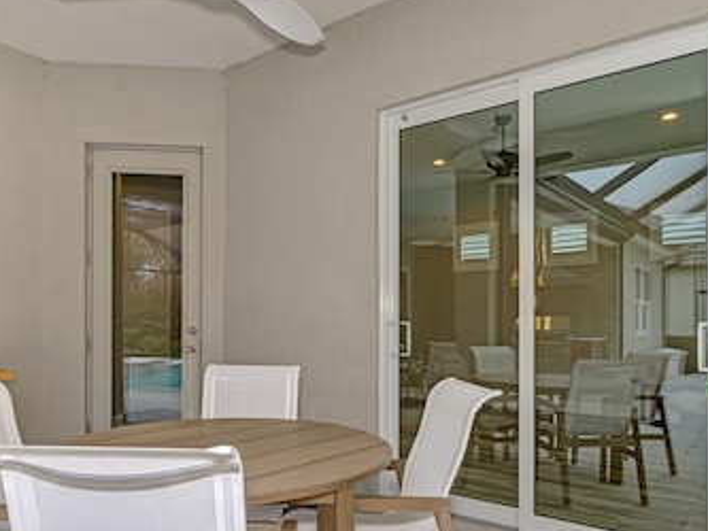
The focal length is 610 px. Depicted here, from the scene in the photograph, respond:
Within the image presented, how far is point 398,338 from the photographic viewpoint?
12.1ft

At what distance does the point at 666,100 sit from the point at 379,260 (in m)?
1.67

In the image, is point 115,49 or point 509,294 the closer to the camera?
point 509,294

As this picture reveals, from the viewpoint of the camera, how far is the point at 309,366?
13.2ft

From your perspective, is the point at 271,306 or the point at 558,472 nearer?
the point at 558,472

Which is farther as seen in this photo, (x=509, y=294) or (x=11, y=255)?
(x=11, y=255)

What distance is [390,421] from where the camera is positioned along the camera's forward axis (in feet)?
11.9

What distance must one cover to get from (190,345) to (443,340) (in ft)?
6.57

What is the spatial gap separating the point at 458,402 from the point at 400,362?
62.8 inches

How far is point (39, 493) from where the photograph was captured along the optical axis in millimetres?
1163

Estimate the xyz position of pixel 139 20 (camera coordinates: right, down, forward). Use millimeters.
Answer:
(-1331, -1498, 3902)

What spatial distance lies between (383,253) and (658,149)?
1543 millimetres

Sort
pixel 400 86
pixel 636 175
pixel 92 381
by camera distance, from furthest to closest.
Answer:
pixel 92 381, pixel 400 86, pixel 636 175

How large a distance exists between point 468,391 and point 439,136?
6.35 feet

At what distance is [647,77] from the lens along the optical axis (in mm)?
2878

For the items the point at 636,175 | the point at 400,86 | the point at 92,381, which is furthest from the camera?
the point at 92,381

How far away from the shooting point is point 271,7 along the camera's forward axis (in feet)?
8.89

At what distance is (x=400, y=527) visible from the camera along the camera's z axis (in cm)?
208

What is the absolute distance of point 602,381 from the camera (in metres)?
2.93

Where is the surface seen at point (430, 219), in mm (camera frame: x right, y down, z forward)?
(440, -252, 3634)

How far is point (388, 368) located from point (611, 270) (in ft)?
4.56

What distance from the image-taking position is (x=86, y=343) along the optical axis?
173 inches

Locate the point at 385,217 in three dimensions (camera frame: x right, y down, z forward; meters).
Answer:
(0.19, -0.27, 3.76)
